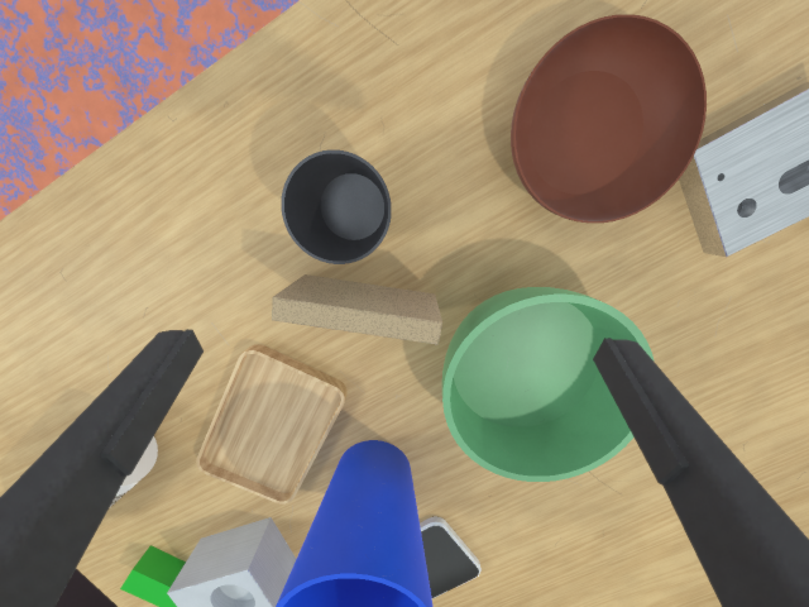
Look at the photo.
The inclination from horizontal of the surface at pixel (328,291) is 90°.
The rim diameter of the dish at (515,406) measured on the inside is 11.7 cm.
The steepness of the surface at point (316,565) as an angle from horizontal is 83°.
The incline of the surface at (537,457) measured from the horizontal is 84°.
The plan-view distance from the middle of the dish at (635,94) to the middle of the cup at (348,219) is 14.9 cm.
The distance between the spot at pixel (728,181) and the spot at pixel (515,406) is 19.0 cm.
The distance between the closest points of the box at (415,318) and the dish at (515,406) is 1.4 cm.
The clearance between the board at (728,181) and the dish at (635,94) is 0.7 cm.
